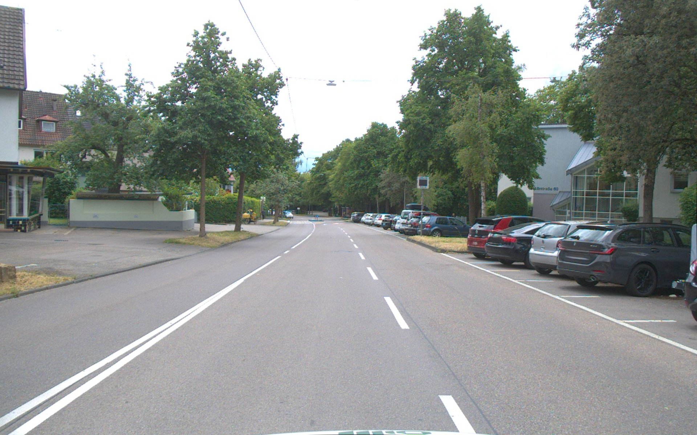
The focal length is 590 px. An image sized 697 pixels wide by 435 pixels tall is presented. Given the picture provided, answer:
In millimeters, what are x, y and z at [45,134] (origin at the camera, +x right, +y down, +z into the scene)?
(-30208, -7462, 57410)

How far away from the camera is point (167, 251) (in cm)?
2204

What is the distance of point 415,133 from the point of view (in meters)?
37.5

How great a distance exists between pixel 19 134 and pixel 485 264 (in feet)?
70.5

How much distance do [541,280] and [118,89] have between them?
3137 centimetres

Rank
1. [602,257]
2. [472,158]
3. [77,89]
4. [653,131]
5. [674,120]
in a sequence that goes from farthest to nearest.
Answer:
[77,89], [472,158], [674,120], [653,131], [602,257]

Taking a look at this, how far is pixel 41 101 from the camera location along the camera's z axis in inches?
2390

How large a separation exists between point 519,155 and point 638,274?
26.1 m

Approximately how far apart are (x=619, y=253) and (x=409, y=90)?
35.0m

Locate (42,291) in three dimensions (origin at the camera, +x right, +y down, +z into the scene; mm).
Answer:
(-5922, 1400, 11131)

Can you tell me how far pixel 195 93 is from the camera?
28.1 metres

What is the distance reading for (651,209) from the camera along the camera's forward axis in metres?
30.2

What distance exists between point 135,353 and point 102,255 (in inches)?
526

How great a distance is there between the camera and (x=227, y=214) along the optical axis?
2507 inches

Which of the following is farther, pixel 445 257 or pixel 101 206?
pixel 101 206

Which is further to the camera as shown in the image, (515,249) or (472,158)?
(472,158)

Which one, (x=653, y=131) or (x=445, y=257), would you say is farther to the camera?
(x=445, y=257)

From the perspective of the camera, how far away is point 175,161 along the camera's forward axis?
25825 mm

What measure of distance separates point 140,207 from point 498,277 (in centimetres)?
2845

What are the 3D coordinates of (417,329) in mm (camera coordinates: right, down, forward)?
(850, 1483, 7860)

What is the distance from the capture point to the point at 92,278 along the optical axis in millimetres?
13207

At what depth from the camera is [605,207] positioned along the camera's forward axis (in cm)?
5064

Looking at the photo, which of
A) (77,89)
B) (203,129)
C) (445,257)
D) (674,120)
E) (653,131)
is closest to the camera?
(653,131)
